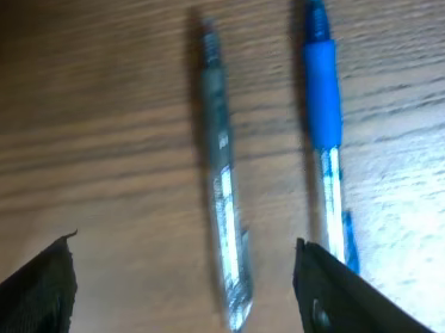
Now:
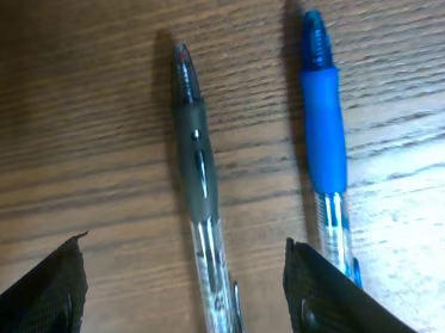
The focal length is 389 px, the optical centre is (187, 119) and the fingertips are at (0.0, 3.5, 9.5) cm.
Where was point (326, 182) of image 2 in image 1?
[323, 142]
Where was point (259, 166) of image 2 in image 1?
[268, 127]
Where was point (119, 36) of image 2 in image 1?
[157, 12]
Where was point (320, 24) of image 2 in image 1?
[320, 5]
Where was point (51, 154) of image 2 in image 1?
[94, 111]
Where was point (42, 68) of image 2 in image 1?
[90, 37]
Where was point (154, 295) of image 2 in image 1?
[174, 240]
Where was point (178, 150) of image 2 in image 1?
[201, 111]
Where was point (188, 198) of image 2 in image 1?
[207, 154]
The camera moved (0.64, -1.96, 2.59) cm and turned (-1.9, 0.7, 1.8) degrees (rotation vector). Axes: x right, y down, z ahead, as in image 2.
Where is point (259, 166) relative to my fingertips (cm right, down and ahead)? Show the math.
Match in image 1: (268, 127)
Lens distortion: small
Without the rotation = (268, 127) rotated by (1.9, -0.7, -1.8) degrees = (263, 112)
Shift in y = 112 - 166 = -54 px
Pixels from centre = 112 - 119 = -7 px
Depth = (focal length * move down - pixels from centre * move ahead) / shift = (389 * (-1.96) - (-7) * 2.59) / (-54) = (-762.44 - (-18.13)) / (-54) = -744.31 / (-54) = 13.8 cm
Right of the camera = (x - centre x) * depth / focal length = (259 - 187) * 13.8 / 389 = 2.6 cm
Down from the camera = (y - centre y) * depth / focal length = (166 - 119) * 13.8 / 389 = 1.7 cm
Offset = (right, down, depth) - fingertips = (2.6, 1.7, 13.8) - (0.0, 3.5, 9.5) = (2.6, -1.8, 4.3) cm
Between the fingers? no
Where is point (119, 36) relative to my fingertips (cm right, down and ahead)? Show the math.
Match in image 1: (157, 12)
Lens distortion: small
Without the rotation = (157, 12) rotated by (1.9, -0.7, -1.8) degrees = (148, -1)
Shift in y = -1 - 36 = -37 px
Pixels from centre = -1 - 119 = -120 px
Depth = (focal length * move down - pixels from centre * move ahead) / shift = (389 * (-1.96) - (-120) * 2.59) / (-37) = (-762.44 - (-310.8)) / (-37) = -451.64 / (-37) = 12.2 cm
Right of the camera = (x - centre x) * depth / focal length = (119 - 187) * 12.2 / 389 = -2.1 cm
Down from the camera = (y - centre y) * depth / focal length = (36 - 119) * 12.2 / 389 = -2.6 cm
Offset = (right, down, depth) - fingertips = (-2.1, -2.6, 12.2) - (0.0, 3.5, 9.5) = (-2.1, -6.1, 2.7) cm
Between the fingers? no
